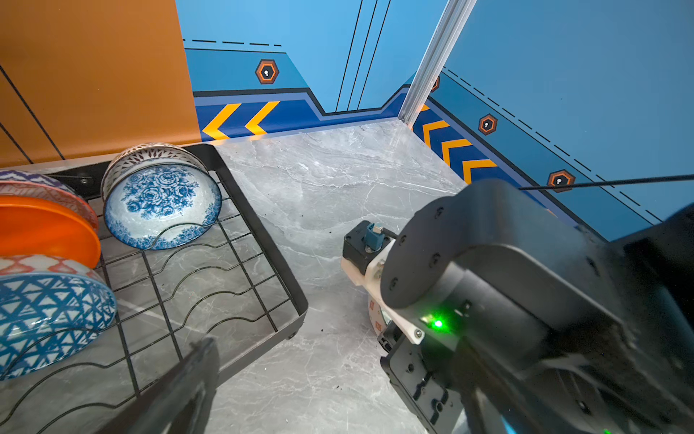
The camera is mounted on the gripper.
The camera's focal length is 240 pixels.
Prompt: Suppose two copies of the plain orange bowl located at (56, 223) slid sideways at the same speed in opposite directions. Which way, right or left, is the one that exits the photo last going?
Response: Right.

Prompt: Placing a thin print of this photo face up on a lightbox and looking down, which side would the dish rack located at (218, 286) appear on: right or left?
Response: Left.

